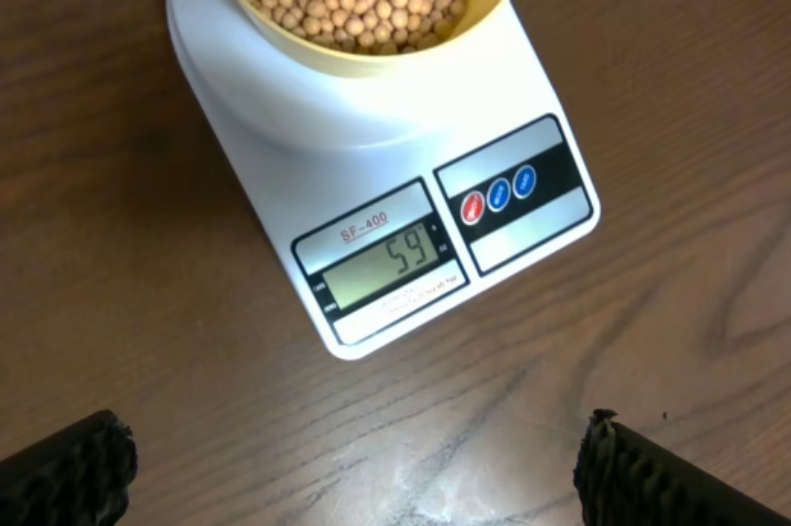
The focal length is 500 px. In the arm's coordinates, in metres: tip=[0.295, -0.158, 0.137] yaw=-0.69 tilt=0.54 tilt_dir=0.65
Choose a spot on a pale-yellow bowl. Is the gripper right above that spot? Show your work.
Pale-yellow bowl: pixel (339, 63)
Where the gripper would land: (320, 365)
Error right in the picture ≈ 0.001 m
Error up in the picture ≈ 0.115 m
Picture right, in the arm's axes = (cos(yaw), sin(yaw)) = (cos(-0.69), sin(-0.69)) = (0.771, -0.637)
Picture up, in the arm's axes = (-sin(yaw), cos(yaw)) = (0.637, 0.771)
Move = error right × picture right + error up × picture up = 0.001 × (0.771, -0.637) + 0.115 × (0.637, 0.771) = (0.074, 0.088) m
Goal = tip + move = (0.295, -0.158) + (0.074, 0.088) = (0.369, -0.070) m
Distance to move = √(0.074² + 0.088²) = 0.115 m
Lined up (within 0.02 m)? 0.115 ≥ 0.02, so no
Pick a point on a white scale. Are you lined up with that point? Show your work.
White scale: pixel (414, 175)
Where the gripper would land: (320, 365)
Error right in the picture ≈ 0.040 m
Error up in the picture ≈ 0.087 m
Picture right, in the arm's axes = (cos(yaw), sin(yaw)) = (cos(-0.69), sin(-0.69)) = (0.771, -0.637)
Picture up, in the arm's axes = (-sin(yaw), cos(yaw)) = (0.637, 0.771)
Move = error right × picture right + error up × picture up = 0.040 × (0.771, -0.637) + 0.087 × (0.637, 0.771) = (0.086, 0.042) m
Goal = tip + move = (0.295, -0.158) + (0.086, 0.042) = (0.381, -0.116) m
Distance to move = √(0.086² + 0.042²) = 0.096 m
Lined up (within 0.02 m)? 0.096 ≥ 0.02, so no
